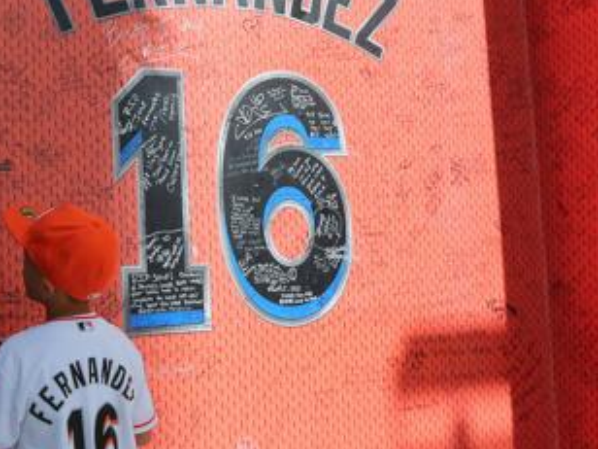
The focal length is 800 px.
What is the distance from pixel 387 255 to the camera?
292cm

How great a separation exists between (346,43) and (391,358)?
1130 mm

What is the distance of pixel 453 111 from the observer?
313 centimetres

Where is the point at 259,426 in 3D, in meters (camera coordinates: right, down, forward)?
(-0.13, 0.67, 2.60)

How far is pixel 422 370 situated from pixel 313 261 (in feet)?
1.96

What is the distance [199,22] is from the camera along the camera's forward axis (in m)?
2.65

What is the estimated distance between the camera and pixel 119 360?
188 centimetres

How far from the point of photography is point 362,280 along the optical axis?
2.86 m

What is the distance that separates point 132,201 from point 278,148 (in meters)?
0.55

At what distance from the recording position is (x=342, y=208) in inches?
112

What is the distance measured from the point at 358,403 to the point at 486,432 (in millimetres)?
594

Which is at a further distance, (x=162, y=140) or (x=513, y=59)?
(x=513, y=59)

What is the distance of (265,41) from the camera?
2.75m

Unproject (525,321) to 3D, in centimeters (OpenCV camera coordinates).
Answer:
(89, 39, 323)

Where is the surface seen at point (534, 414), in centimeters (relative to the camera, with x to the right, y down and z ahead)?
(93, 76, 320)

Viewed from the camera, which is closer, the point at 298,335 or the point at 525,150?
the point at 298,335

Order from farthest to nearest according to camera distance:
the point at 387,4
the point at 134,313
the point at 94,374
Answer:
1. the point at 387,4
2. the point at 134,313
3. the point at 94,374

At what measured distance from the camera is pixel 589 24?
313 cm

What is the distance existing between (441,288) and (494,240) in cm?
32

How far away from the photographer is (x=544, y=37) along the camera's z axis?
10.9 ft

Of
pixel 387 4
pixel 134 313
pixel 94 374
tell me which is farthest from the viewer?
pixel 387 4

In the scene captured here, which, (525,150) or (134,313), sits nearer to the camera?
(134,313)

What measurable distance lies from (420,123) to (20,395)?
1.85m
